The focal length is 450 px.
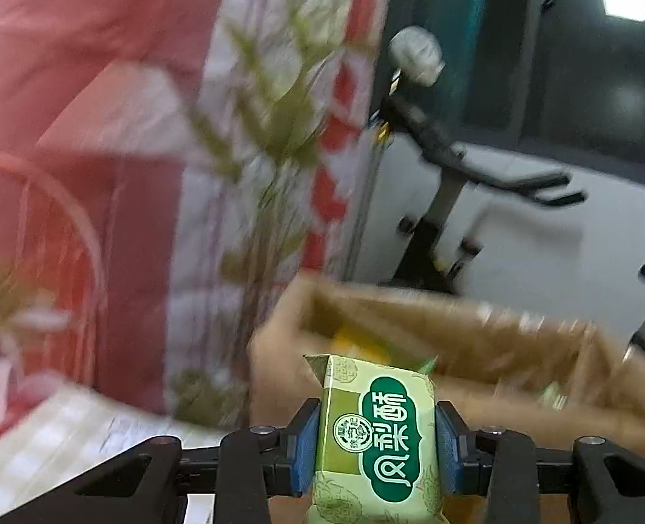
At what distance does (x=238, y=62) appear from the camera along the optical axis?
627 millimetres

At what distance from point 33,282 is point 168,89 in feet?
0.991

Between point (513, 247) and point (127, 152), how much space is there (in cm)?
105.7

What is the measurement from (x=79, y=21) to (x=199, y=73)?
0.198 m

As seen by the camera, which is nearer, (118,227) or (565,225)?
(118,227)

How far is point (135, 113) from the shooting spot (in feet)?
1.742

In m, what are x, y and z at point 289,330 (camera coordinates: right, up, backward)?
(-0.021, -0.042, -0.279)

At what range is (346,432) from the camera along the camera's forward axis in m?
0.126

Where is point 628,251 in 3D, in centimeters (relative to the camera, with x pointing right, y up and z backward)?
(80.6, 4.4, -100.6)

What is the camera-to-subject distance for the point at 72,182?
0.491 metres

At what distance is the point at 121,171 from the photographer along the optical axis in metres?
0.543

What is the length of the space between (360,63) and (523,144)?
744mm

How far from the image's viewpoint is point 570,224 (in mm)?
1113

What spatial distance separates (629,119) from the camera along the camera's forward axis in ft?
3.557

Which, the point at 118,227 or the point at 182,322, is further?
the point at 182,322

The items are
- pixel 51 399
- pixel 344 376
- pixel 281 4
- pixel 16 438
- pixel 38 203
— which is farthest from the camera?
pixel 281 4

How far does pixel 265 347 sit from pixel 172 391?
0.531m

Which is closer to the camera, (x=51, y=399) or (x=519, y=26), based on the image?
(x=51, y=399)

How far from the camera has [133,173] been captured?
0.555 meters

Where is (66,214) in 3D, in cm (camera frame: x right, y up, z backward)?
(-32.0, 6.4, -49.8)

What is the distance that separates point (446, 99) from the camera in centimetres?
152.0

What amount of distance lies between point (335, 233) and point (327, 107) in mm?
254

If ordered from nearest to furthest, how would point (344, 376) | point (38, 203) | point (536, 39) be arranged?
point (344, 376) < point (38, 203) < point (536, 39)
